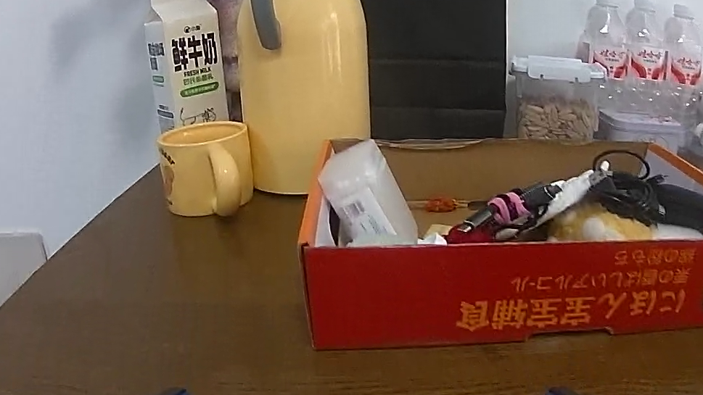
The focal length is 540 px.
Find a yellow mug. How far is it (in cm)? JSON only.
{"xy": [204, 161], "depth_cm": 50.1}
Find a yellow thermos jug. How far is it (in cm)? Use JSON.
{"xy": [301, 14], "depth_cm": 48.7}
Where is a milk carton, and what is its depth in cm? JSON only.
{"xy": [184, 53], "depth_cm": 58.1}
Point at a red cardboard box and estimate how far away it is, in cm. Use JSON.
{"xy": [474, 293], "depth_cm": 30.7}
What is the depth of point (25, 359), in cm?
32.2
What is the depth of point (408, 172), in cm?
51.0
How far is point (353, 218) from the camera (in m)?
0.38
